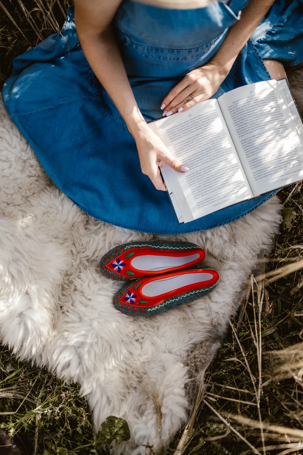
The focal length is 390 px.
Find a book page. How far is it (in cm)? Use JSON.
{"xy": [203, 160], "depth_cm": 74.4}
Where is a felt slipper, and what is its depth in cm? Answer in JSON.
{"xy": [149, 259], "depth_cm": 95.8}
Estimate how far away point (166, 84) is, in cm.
78.9
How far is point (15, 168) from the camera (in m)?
0.907
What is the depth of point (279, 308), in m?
0.935
